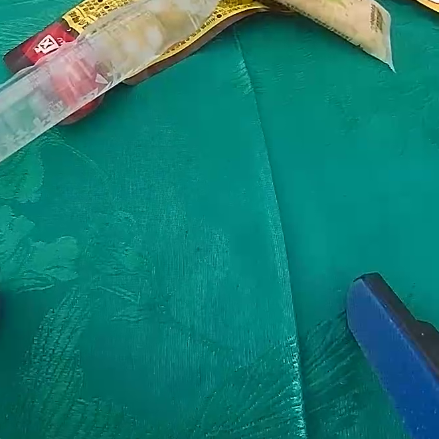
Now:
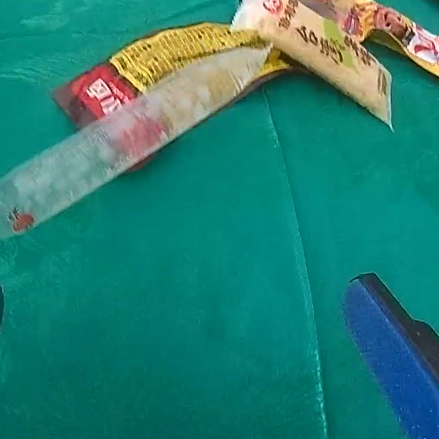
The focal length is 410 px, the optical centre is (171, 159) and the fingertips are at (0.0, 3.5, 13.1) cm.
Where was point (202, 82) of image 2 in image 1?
[151, 20]
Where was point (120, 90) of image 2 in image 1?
[68, 42]
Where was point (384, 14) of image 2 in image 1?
out of view
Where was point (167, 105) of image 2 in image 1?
[109, 47]
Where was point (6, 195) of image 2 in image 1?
out of view
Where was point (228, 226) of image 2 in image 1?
[183, 182]
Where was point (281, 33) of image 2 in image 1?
out of view
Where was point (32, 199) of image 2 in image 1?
out of view
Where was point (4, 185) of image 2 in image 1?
out of view
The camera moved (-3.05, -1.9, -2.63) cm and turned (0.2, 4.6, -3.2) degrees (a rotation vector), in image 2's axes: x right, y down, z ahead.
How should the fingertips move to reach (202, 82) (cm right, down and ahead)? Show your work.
Same point in image 1: (151, 20)
Lens distortion: small
Without the rotation = (151, 20) rotated by (-0.2, -4.6, 3.2) degrees = (126, 19)
Disparity in x = 126 − 202 = -76 px
Pixels from centre = 126 − 171 = -45 px
Depth = (focal length × move right − pixels from centre × move ahead) ÷ disparity = (410 × (-3.05) − (-45) × (-2.63)) ÷ (-76) = (-1250.5 − 118.35) ÷ (-76) = -1368.85 ÷ (-76) = 18.0 cm
Right of the camera = (x − centre x) × depth ÷ focal length = (202 − 171) × 18.0 ÷ 410 = 1.4 cm
Down from the camera = (y − centre y) × depth ÷ focal length = (82 − 159) × 18.0 ÷ 410 = -3.4 cm
From the fingertips = (right, down, depth) − fingertips = (1.4, -3.4, 18.0) − (0.0, 3.5, 13.1) = (1.4, -6.9, 4.9) cm
Is that point where the fingertips would close? no
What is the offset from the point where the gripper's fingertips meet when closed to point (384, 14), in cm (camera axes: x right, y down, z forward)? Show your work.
Same point in image 1: out of view, so can't triangulate
Estimated depth ≈ 24.3 cm
Right of the camera ≈ 14.7 cm
Down from the camera ≈ -10.0 cm
From the fingertips = (right, down, depth) − fingertips = (14.7, -10.0, 24.3) − (0.0, 3.5, 13.1) = (14.7, -13.5, 11.2) cm
Is that point where the fingertips would close? no
